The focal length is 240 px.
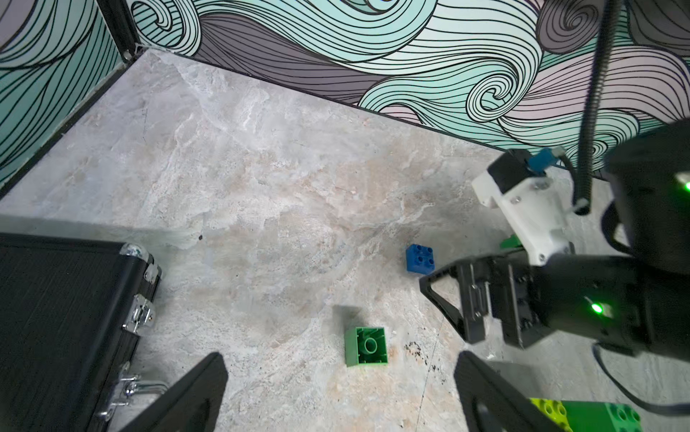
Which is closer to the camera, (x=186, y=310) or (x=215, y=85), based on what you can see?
(x=186, y=310)

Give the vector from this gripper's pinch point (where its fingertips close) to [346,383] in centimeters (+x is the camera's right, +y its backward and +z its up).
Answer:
(0.6, -16.0, -11.1)

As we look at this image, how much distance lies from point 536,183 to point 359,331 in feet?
0.67

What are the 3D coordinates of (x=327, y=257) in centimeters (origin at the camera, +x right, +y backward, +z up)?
(-1.8, -32.2, -4.7)

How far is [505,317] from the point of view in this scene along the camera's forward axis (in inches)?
7.51

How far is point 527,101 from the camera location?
506 millimetres

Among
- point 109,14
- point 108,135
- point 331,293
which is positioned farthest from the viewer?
point 109,14

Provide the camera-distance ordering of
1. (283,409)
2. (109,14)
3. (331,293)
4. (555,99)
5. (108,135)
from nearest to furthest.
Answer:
(283,409) < (331,293) < (108,135) < (109,14) < (555,99)

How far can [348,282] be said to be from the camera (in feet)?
1.02

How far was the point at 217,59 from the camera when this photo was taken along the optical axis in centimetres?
48.3

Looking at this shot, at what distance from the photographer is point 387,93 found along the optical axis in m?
0.52

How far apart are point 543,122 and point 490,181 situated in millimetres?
475

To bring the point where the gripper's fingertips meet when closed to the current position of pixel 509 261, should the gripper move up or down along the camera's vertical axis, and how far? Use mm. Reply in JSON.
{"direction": "up", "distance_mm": 20}

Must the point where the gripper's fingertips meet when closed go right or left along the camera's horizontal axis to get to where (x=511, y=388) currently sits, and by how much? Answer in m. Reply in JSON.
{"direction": "right", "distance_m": 0.049}

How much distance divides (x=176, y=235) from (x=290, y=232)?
13.3 cm

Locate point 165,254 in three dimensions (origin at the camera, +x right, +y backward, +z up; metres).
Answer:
(-0.198, -0.273, -0.036)

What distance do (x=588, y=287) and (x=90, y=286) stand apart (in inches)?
14.36

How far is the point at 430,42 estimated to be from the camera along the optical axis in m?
0.44

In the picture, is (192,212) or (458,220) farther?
(458,220)

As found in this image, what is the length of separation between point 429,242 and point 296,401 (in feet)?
0.88

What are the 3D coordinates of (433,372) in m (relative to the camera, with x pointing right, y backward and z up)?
(0.109, -0.283, -0.167)

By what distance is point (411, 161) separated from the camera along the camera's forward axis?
1.528ft

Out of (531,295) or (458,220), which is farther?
(458,220)

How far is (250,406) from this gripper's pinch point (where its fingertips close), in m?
0.19

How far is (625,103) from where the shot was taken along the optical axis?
49.5 cm

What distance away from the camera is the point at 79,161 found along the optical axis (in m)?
0.30

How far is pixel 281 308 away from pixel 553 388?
361 mm
